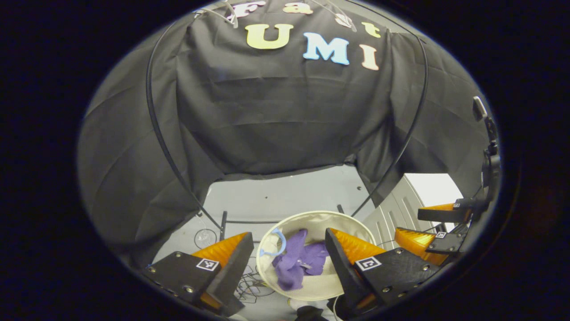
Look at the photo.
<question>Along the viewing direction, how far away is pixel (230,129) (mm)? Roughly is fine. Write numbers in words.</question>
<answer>Nine hundred four millimetres</answer>
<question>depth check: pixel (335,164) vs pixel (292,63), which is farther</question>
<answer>Pixel (335,164)</answer>
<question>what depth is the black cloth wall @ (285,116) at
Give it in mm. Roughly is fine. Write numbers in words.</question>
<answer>Nine hundred twenty-six millimetres</answer>
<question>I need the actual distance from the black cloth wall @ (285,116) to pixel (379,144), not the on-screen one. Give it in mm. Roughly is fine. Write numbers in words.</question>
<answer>Nine hundred fifty-eight millimetres</answer>
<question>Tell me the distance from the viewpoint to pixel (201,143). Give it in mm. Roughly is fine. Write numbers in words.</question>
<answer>Nine hundred twenty millimetres</answer>
